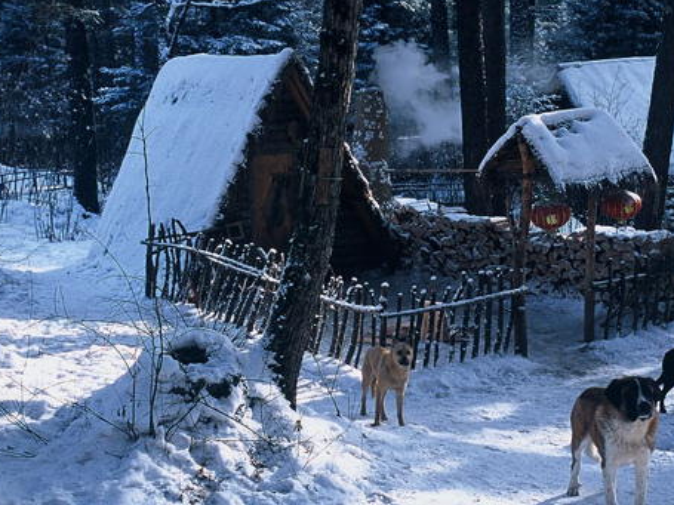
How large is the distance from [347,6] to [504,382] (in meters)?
5.28

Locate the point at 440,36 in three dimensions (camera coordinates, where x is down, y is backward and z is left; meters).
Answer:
(-9.04, -32.60, -4.33)

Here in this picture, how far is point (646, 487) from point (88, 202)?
2021 cm

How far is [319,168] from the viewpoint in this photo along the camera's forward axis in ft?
20.9

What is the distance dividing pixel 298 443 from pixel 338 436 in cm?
59

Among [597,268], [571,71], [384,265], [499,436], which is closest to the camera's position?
[499,436]

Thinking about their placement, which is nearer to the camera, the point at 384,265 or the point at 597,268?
the point at 597,268

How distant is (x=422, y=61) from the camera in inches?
1228

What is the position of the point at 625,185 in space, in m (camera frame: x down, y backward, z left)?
(-0.91, -10.71, -3.94)

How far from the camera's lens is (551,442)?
295 inches

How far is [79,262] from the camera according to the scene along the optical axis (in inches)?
608

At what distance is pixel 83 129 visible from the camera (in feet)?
73.6

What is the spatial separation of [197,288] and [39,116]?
76.6 ft

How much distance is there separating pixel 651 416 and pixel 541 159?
5.31 meters

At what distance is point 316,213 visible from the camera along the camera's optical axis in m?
6.41

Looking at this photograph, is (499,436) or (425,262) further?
(425,262)

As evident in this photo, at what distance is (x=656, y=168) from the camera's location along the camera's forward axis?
49.1 feet

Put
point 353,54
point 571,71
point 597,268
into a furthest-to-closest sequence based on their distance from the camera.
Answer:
point 571,71, point 597,268, point 353,54

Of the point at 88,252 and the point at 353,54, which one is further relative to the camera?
the point at 88,252

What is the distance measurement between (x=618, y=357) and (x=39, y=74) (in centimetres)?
2800

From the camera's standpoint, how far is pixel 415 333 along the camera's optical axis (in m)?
9.42

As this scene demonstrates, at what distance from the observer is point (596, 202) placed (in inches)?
429

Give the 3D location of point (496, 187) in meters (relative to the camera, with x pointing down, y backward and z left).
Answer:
(-0.99, -11.89, -2.43)
